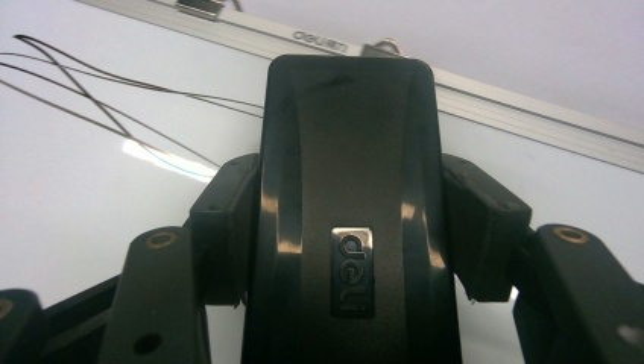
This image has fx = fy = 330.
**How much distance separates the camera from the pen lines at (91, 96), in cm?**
12.5 cm or so.

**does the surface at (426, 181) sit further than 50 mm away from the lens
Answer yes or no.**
Yes.

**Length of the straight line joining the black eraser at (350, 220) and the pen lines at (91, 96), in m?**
Somewhere around 0.113 m.

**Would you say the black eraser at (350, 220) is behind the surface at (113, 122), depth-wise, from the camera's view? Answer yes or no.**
No.

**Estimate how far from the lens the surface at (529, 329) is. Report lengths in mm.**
Depth: 66 mm.

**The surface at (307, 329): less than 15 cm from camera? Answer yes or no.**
Yes.

